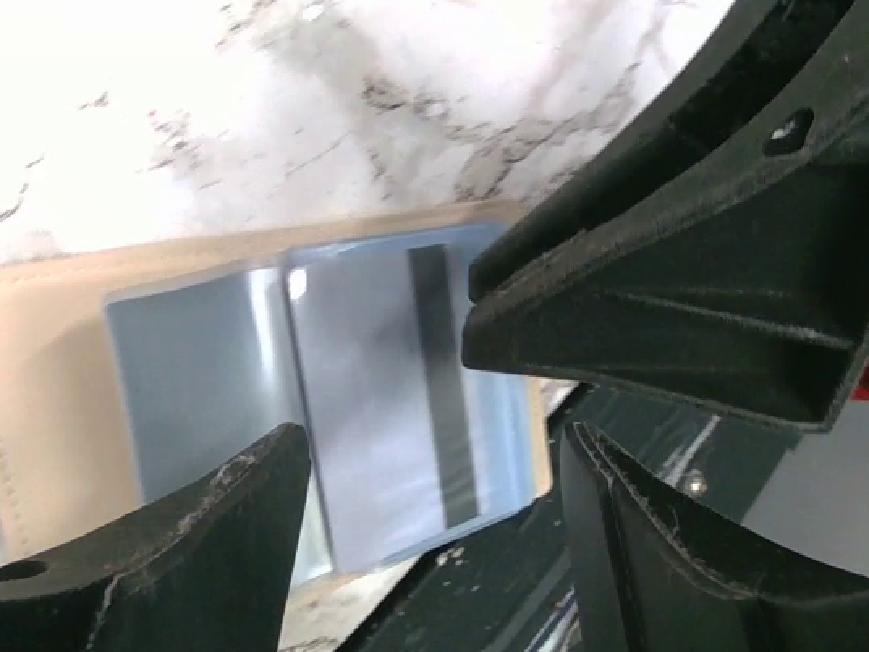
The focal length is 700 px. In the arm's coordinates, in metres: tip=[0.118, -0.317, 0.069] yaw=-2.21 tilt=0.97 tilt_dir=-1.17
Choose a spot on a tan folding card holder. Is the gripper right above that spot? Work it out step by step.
Tan folding card holder: pixel (18, 311)
Going straight down, the gripper lands at: (332, 410)
Error right in the image: about -0.070 m
Error up in the image: about 0.027 m
Image right, in the arm's axes = (cos(yaw), sin(yaw)) = (cos(-2.21), sin(-2.21)) = (-0.597, -0.803)
Image up, in the arm's axes = (-sin(yaw), cos(yaw)) = (0.803, -0.597)
Move = error right * image right + error up * image up = -0.070 * (-0.597, -0.803) + 0.027 * (0.803, -0.597) = (0.063, 0.040) m
Target = tip + move = (0.118, -0.317) + (0.063, 0.040) = (0.181, -0.277) m
Distance to move = sqrt(0.063^2 + 0.040^2) = 0.075 m
Lined up (within 0.02 m)? 0.075 >= 0.02, so no
